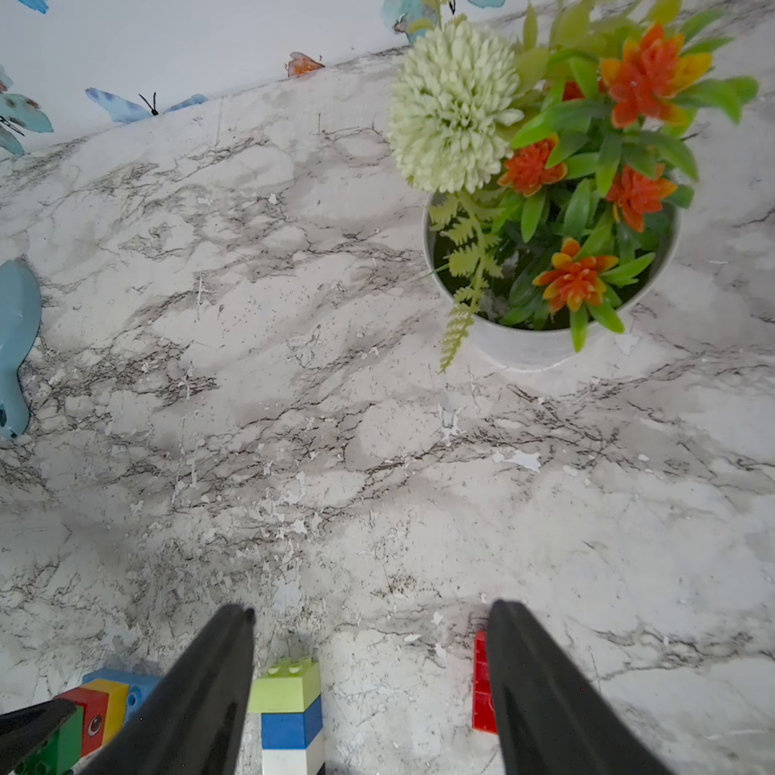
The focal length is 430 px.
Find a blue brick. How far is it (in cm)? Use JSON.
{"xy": [288, 730], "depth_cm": 28.1}
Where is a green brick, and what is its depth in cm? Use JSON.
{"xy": [284, 692], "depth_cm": 28.9}
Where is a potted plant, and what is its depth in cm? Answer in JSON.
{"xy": [538, 130], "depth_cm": 16.4}
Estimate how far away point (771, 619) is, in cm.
25.4
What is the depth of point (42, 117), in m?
0.536
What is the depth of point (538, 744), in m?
0.076
